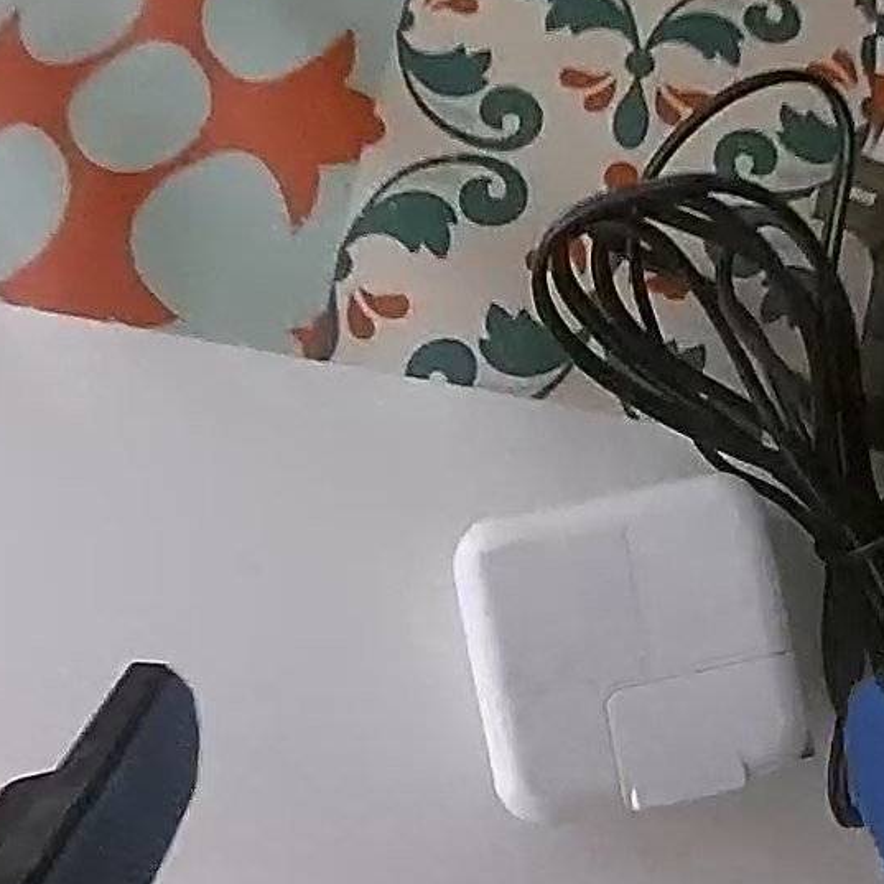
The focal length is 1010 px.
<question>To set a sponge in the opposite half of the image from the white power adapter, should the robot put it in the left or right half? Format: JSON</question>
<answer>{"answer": "left"}</answer>
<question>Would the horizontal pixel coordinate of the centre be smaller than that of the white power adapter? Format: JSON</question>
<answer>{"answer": "yes"}</answer>
